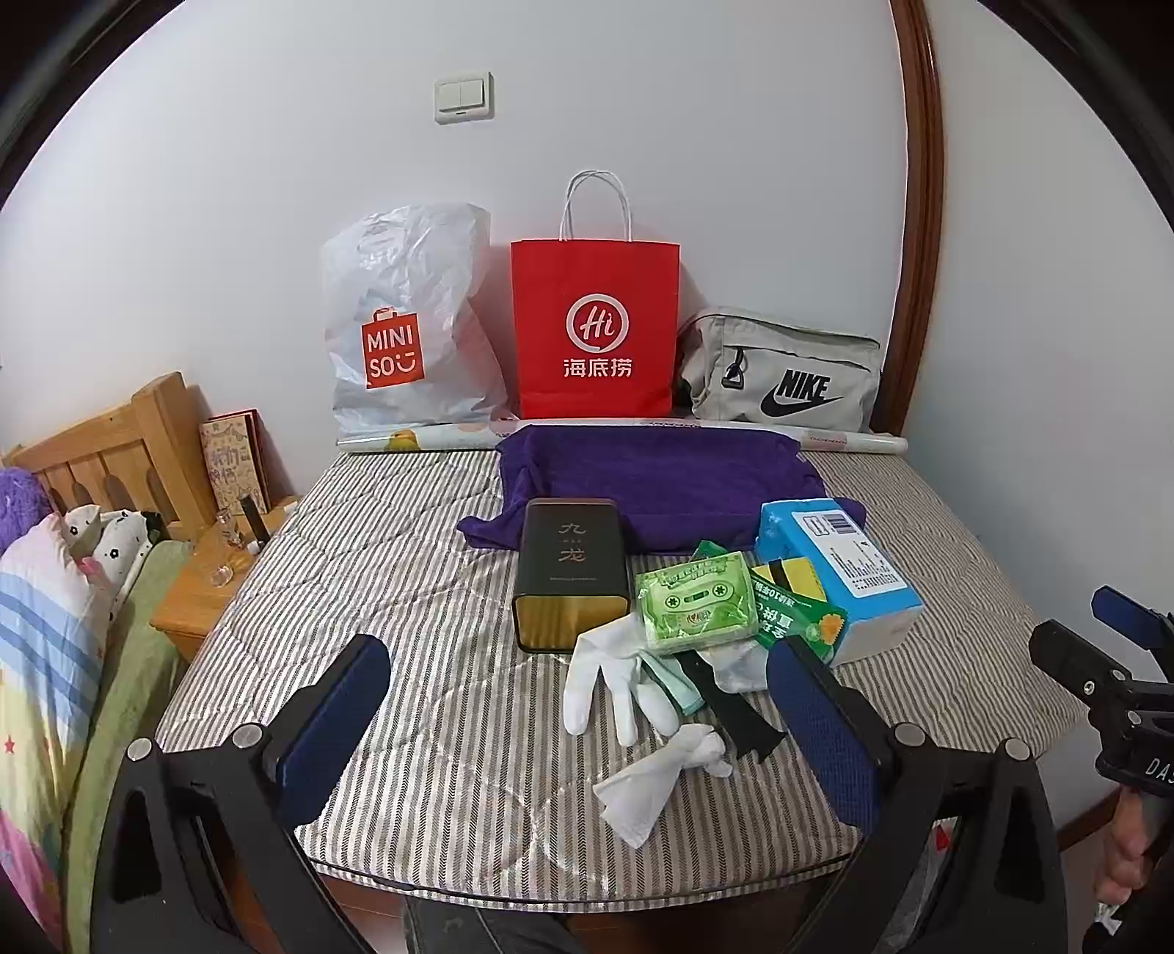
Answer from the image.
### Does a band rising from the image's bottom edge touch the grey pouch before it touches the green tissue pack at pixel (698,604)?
No.

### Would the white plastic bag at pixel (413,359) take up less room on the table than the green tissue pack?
No.

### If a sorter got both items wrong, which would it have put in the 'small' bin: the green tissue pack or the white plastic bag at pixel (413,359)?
The white plastic bag.

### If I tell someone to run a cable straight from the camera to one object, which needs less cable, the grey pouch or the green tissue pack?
The green tissue pack.

